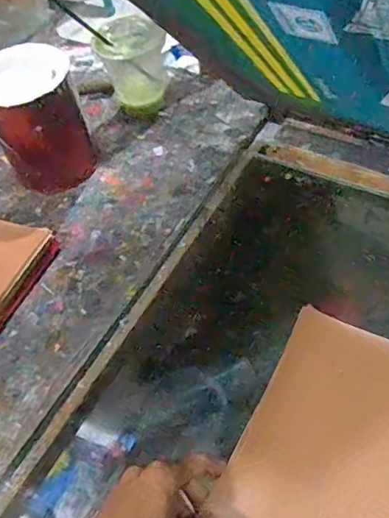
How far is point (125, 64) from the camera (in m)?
0.676
